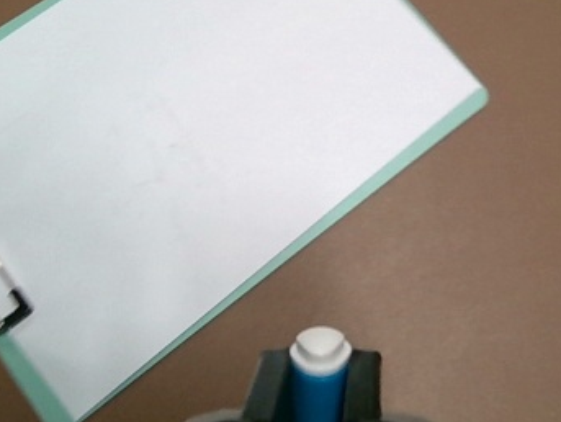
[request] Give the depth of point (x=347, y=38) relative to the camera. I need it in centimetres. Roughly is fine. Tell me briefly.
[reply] Estimated at 39 cm.
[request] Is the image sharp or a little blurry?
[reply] A little blurry
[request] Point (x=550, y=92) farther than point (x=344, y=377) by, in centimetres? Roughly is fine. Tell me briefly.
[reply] Around 22 cm deeper.
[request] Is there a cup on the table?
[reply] No, there is no cup in view.
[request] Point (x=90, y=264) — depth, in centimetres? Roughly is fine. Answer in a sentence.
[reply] The camera is 37 cm from point (x=90, y=264).
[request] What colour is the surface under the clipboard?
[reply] Brown
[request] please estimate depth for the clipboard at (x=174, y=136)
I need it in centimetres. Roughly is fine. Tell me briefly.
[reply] Maybe 38 cm.
